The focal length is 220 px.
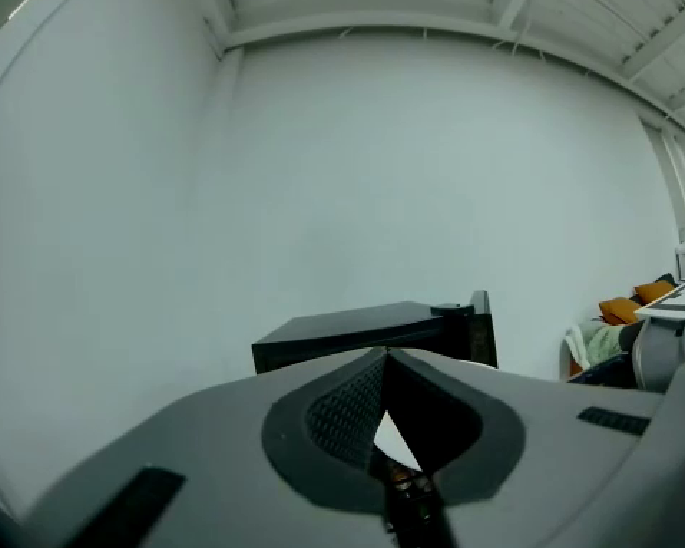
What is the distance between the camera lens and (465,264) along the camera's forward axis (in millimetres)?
843

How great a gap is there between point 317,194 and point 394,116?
1.843 feet

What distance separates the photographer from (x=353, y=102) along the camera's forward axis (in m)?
0.91

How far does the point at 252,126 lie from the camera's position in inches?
37.68

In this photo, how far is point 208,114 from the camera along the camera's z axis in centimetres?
97.7

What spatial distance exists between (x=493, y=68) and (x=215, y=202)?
1.89m

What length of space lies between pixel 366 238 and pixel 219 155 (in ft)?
2.85

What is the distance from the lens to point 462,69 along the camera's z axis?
0.84m

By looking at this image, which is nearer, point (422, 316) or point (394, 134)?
point (422, 316)

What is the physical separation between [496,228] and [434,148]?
0.49 m

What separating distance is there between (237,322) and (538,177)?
1.67 meters

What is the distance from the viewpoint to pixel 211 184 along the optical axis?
96.7 centimetres

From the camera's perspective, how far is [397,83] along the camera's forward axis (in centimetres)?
88.2

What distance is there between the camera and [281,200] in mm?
929

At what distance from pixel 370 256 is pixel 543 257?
881 millimetres

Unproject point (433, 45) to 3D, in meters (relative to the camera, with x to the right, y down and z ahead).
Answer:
(0.530, -1.487, 0.859)

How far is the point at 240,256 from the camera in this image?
94.3 centimetres

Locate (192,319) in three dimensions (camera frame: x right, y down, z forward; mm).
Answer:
(-702, 223, 953)

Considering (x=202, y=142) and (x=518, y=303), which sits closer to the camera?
(x=518, y=303)

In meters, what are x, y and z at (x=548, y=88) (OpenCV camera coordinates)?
(1.434, -1.314, 0.760)
